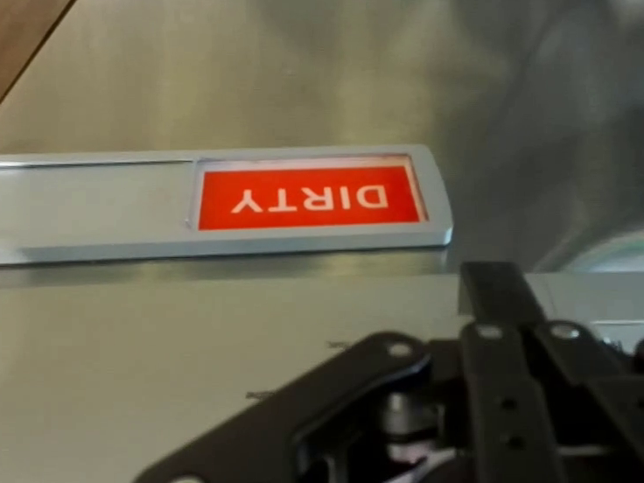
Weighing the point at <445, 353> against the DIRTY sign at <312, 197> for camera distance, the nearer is the point at <445, 353>.
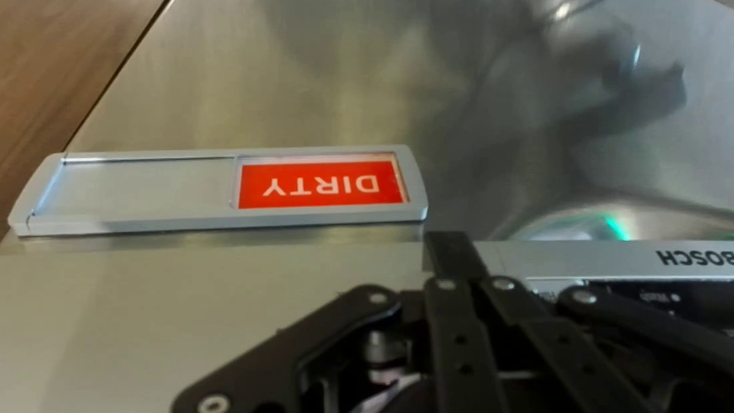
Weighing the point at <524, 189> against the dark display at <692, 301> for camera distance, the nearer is the dark display at <692, 301>.
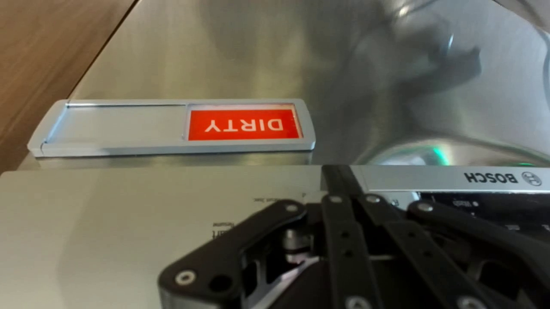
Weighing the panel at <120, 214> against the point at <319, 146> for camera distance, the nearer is the panel at <120, 214>.
